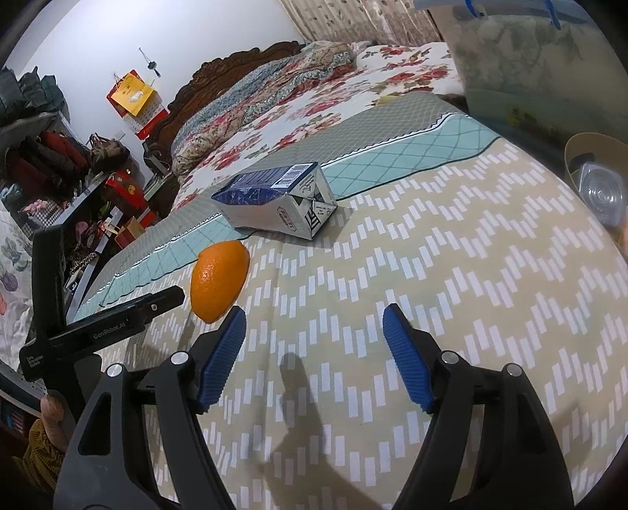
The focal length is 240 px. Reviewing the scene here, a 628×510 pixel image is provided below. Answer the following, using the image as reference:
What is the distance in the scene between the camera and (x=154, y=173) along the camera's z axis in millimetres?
1874

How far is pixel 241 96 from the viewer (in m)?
1.54

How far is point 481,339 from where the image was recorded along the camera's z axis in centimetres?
9.2

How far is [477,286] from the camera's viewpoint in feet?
0.36

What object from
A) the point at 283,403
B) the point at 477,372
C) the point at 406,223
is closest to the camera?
the point at 477,372

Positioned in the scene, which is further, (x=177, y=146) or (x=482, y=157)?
(x=177, y=146)

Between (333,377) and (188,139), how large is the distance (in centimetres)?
176.5

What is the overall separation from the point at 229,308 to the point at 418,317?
5.65 inches

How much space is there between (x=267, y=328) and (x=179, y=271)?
184 millimetres

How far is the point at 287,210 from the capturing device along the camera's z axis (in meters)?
0.17

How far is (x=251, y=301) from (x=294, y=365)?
67 millimetres

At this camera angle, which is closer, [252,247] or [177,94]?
[252,247]

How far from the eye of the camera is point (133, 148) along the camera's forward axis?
1.69 meters

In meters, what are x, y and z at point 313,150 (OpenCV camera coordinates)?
(-0.001, -0.149, 0.335)

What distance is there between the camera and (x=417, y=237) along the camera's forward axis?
151 millimetres

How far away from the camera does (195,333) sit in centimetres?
18.4

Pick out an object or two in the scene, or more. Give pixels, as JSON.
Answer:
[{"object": "clear plastic cup", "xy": [600, 188]}]

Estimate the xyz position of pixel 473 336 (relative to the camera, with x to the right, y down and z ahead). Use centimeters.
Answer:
(7.9, 4.1, 9.6)
